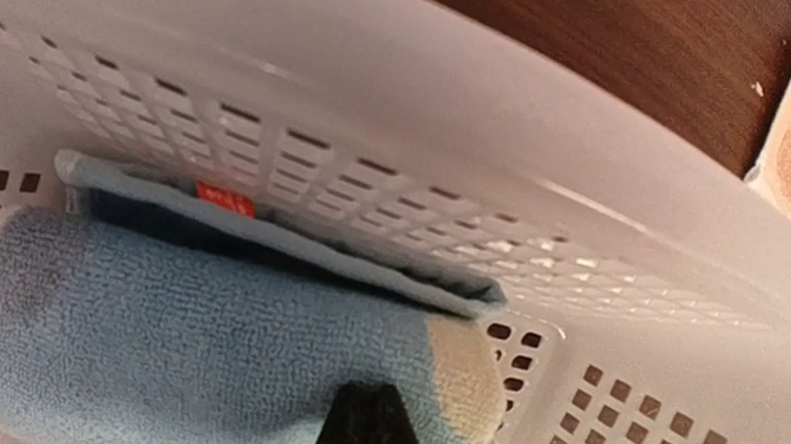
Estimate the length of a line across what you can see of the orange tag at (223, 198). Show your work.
Physical span ≈ 1.4 cm
Edges: (197, 190), (254, 209)
Span in the image = sqrt((254 - 197)^2 + (209 - 190)^2) = 60 px
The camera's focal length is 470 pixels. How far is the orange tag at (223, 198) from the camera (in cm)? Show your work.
Distance from the camera = focal length * physical span / span in the image = 470 * 1.4 / 60 = 11.0 cm
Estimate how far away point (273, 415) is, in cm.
8.5
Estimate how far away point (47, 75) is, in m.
0.077
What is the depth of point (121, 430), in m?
0.080
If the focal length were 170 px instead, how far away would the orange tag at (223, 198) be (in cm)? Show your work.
Distance from the camera = focal length * physical span / span in the image = 170 * 1.4 / 60 = 4.0 cm
